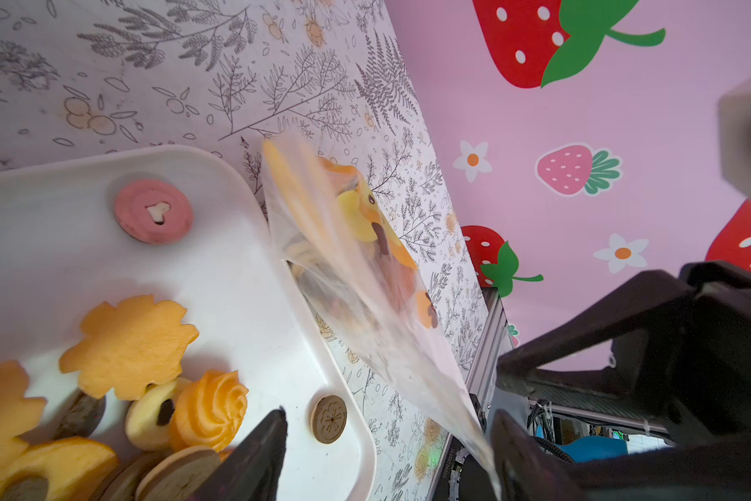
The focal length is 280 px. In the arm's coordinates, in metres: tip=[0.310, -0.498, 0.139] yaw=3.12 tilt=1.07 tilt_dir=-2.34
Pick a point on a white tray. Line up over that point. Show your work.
White tray: pixel (73, 264)
Going straight down, the gripper lands at: (246, 384)
Error right in the picture ≈ -0.075 m
Error up in the picture ≈ 0.054 m
Picture right, in the arm's axes = (cos(yaw), sin(yaw)) = (cos(3.12), sin(3.12)) = (-1.000, 0.022)
Picture up, in the arm's axes = (-sin(yaw), cos(yaw)) = (-0.022, -1.000)
Move = error right × picture right + error up × picture up = -0.075 × (-1.000, 0.022) + 0.054 × (-0.022, -1.000) = (0.074, -0.056) m
Goal = tip + move = (0.310, -0.498) + (0.074, -0.056) = (0.384, -0.554) m
Length of the move = √(0.074² + (-0.056)²) = 0.093 m
Lined up already (within 0.02 m)? 0.093 ≥ 0.02, so no
